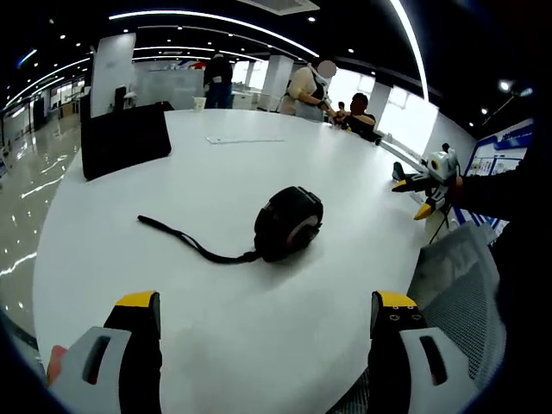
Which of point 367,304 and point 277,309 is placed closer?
point 277,309

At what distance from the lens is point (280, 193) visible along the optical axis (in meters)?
0.20

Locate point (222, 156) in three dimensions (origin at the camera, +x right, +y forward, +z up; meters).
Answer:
(-0.128, 0.444, 0.137)

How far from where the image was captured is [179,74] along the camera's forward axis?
0.81 meters

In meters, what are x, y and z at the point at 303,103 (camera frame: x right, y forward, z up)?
(0.281, 1.438, 0.955)

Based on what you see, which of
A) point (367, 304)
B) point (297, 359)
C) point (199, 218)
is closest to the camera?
point (297, 359)

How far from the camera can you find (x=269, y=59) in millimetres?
4823

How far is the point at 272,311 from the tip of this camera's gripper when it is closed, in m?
0.08

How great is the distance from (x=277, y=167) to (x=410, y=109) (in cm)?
507.9

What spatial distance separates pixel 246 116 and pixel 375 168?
74.0 cm

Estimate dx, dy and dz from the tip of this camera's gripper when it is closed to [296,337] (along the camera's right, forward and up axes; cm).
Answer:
(2.2, 4.0, -7.4)

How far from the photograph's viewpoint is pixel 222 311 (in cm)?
16.1

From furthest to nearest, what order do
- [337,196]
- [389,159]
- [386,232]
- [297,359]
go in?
[389,159], [337,196], [386,232], [297,359]

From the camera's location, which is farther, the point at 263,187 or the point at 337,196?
the point at 337,196

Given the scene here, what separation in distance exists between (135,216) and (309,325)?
282mm

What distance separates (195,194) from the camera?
0.30m

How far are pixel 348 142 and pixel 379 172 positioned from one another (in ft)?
1.43

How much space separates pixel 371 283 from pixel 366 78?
18.851ft

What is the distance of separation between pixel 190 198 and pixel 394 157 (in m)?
1.76

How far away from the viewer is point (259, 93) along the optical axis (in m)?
5.17

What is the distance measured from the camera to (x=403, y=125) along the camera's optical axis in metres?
3.43

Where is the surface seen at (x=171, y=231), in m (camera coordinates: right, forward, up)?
(-0.136, 0.219, -0.029)

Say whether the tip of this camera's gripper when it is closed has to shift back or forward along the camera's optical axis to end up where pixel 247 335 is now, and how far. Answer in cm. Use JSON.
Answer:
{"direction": "forward", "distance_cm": 3.1}

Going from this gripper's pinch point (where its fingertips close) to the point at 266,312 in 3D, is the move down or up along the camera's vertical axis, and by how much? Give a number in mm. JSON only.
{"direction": "down", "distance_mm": 50}

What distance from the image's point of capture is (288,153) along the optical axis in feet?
1.87

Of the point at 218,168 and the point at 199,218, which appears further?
the point at 218,168

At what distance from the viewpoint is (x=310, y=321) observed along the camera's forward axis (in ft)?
0.57
